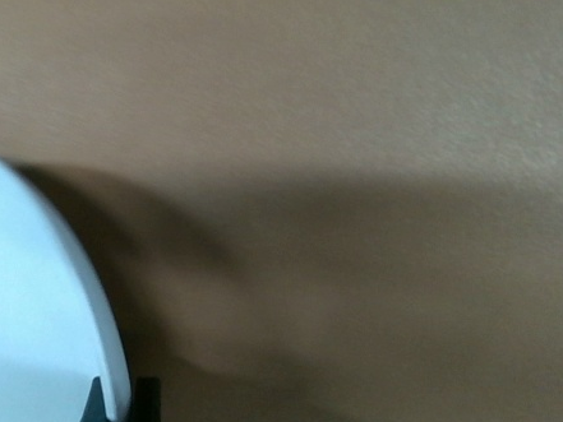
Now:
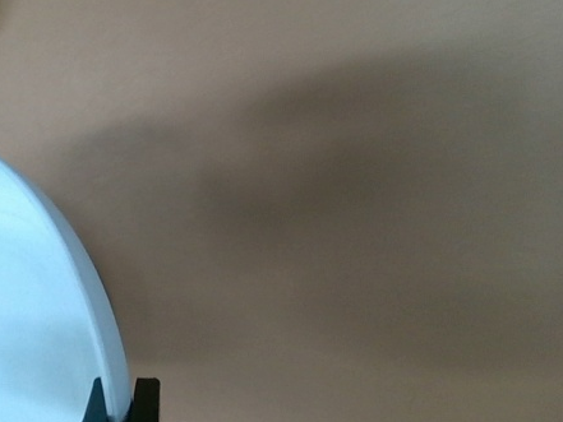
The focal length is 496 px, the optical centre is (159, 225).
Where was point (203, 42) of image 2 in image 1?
out of view
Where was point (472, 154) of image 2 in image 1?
out of view
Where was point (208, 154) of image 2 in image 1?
out of view
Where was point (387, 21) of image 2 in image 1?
out of view
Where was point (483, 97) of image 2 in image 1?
[9, 102]
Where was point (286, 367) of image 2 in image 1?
out of view
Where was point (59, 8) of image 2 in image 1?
out of view
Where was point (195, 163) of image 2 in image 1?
out of view
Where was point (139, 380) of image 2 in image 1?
on the gripper
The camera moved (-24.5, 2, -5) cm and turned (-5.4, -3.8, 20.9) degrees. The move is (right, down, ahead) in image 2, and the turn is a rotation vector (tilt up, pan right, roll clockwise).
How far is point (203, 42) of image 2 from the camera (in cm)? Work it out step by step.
In image 1: out of view, so can't triangulate
Depth by eye ≈ 32.5 cm
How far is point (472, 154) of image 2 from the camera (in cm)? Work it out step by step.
In image 1: out of view, so can't triangulate
Depth by eye ≈ 27.5 cm
